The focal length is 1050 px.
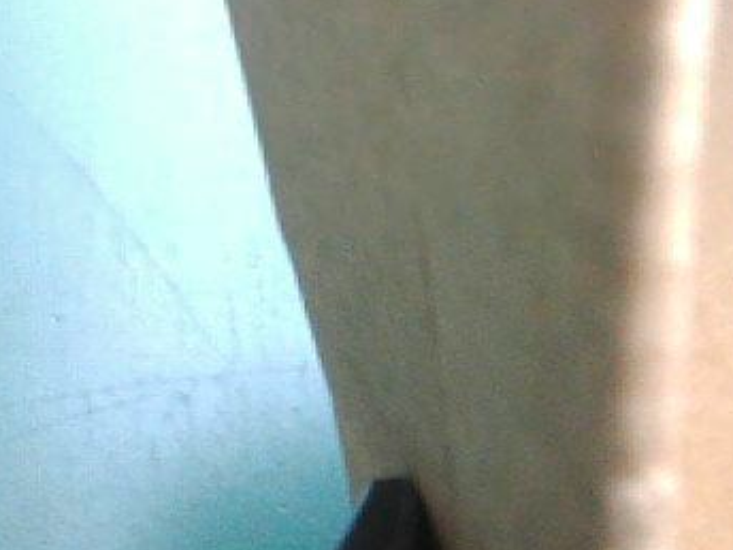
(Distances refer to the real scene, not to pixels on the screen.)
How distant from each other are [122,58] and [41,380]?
119 millimetres

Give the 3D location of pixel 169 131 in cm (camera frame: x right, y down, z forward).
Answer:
(-6.8, -5.1, 38.1)

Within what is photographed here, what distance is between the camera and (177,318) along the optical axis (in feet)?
1.18

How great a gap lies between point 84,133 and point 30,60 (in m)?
0.03

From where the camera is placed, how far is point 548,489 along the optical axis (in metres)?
0.07

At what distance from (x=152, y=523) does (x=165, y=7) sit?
18.6cm

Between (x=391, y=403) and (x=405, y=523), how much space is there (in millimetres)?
15

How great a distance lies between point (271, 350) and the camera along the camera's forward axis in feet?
1.19

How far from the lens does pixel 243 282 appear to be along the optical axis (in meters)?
0.37

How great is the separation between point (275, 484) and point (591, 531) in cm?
28.8

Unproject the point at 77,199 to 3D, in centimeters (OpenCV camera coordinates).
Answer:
(-9.5, -2.5, 36.4)

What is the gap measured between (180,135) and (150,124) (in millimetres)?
10

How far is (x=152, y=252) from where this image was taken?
36.4cm

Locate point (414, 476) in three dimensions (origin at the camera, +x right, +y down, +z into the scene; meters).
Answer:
(0.005, 0.021, 0.111)

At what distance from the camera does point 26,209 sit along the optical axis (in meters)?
0.36

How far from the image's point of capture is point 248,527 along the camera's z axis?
0.34m

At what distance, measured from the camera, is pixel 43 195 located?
36.2cm

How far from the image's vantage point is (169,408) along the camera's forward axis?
0.35 m
